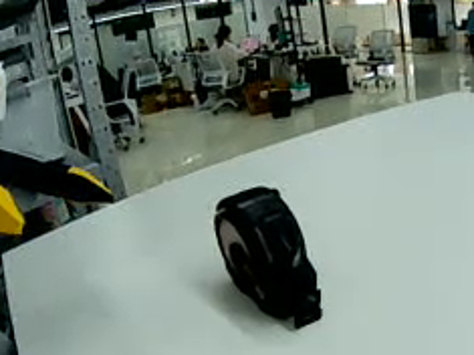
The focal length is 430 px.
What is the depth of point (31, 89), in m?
0.998
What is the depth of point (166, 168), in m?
3.316
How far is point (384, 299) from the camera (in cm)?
32.1
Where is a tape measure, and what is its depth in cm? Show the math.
Location: (267, 255)
Edge pixels: (243, 193), (288, 320)
Size in the image = sqrt((288 - 243)**2 + (320 - 193)**2) = 135 px
Actual size ~ 10.0 cm
Depth = focal length * actual size / size in the image = 430 * 10.0 / 135 = 31.9 cm
